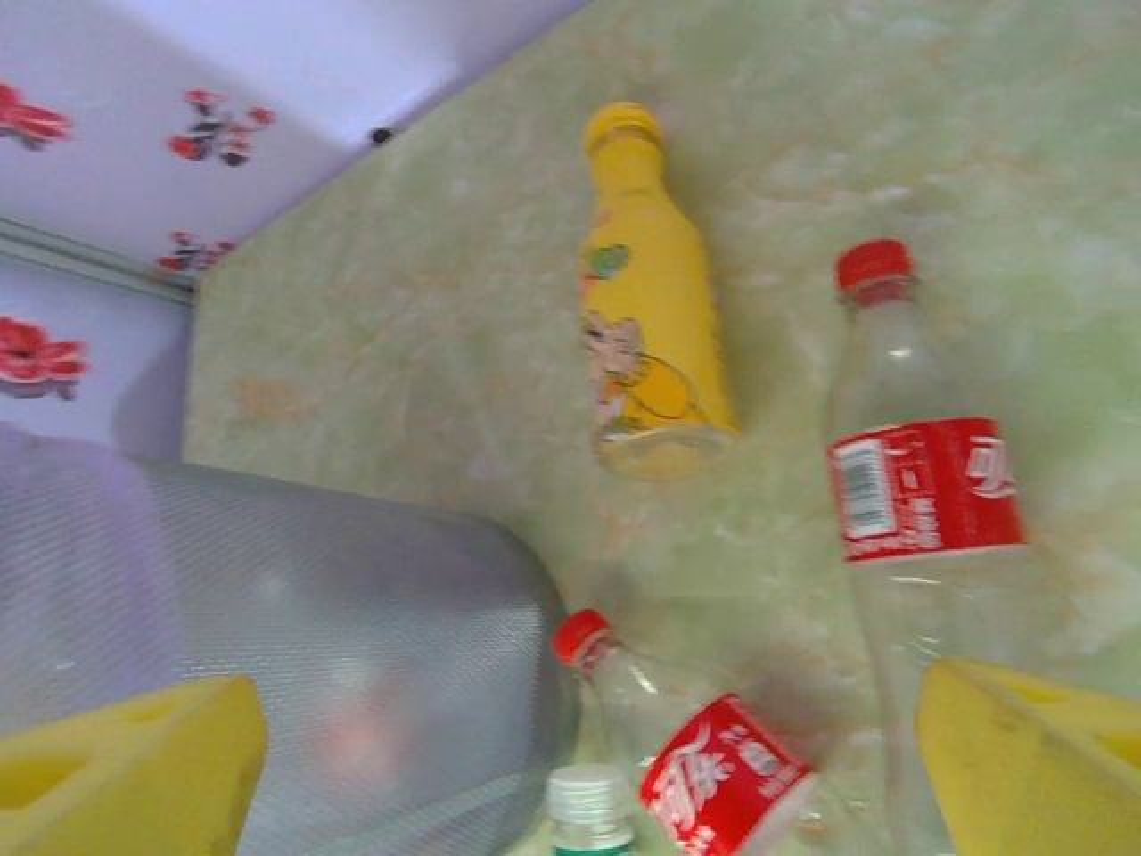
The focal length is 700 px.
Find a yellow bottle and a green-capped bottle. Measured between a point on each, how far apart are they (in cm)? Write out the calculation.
Yellow bottle: at (651, 341), depth ≈ 30.8 cm
Green-capped bottle: at (585, 803), depth ≈ 32.6 cm
Difference in the image plane ≈ 21.7 cm
Depth difference = 32.6 − 30.8 = 1.8 cm
Total distance = √(difference in the image plane² + depth difference²) = √(21.7² + 1.8²) = 21.8 cm
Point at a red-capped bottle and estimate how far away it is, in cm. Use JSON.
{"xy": [919, 482], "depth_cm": 24.1}
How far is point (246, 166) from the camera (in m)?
0.66
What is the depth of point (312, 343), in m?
0.63
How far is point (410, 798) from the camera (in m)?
0.29
